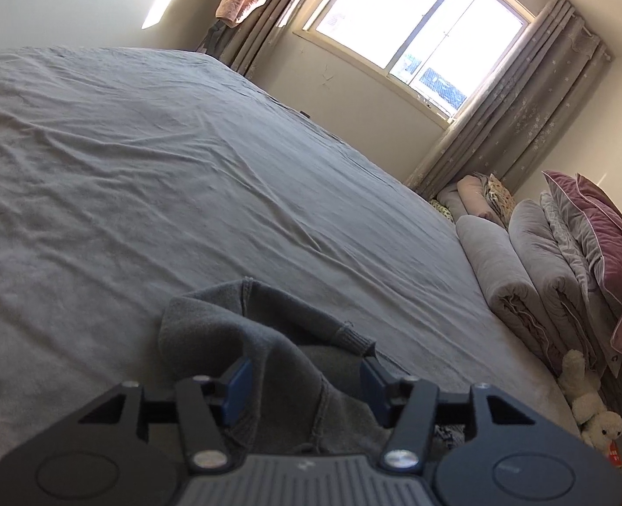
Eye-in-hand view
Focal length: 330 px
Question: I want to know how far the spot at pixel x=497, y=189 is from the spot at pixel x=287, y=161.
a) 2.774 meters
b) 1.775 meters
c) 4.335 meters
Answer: b

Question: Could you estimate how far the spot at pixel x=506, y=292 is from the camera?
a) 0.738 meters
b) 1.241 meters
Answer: a

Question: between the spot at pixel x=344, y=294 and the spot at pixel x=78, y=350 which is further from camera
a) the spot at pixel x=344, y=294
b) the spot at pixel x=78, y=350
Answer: a

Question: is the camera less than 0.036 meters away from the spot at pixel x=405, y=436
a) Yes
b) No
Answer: b

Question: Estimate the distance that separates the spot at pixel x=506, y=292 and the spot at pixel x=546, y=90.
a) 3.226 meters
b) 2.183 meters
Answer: b

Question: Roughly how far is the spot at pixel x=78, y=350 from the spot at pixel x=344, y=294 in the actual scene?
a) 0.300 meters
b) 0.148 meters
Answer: a

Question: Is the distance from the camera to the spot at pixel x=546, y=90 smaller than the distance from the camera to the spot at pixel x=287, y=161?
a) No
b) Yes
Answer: a

